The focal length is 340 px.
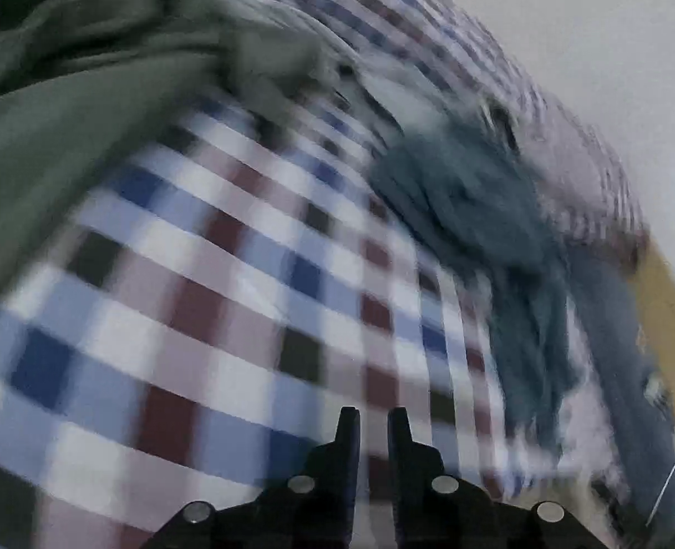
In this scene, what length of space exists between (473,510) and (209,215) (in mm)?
158

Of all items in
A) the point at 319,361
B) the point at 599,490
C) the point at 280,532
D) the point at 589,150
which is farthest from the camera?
the point at 589,150

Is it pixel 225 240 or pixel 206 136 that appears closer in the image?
pixel 225 240

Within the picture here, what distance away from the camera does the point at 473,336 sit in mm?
254

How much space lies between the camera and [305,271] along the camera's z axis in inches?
7.02

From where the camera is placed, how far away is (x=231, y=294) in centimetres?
14.1

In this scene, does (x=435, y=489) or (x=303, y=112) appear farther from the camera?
(x=303, y=112)

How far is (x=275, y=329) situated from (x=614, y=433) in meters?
0.809

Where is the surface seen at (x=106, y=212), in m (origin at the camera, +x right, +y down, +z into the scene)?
(-0.099, -0.030, 0.121)

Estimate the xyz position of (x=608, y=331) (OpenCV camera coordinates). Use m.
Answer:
(0.705, 0.119, 0.676)

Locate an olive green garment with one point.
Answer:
(46, 129)

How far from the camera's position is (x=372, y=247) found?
0.758 feet

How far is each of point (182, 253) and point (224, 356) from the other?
0.159 ft

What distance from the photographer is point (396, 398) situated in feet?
0.542

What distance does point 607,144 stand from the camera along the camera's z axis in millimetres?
977

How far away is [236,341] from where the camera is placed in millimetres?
129

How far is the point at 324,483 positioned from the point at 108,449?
68 mm

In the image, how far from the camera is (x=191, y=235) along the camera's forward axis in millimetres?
144
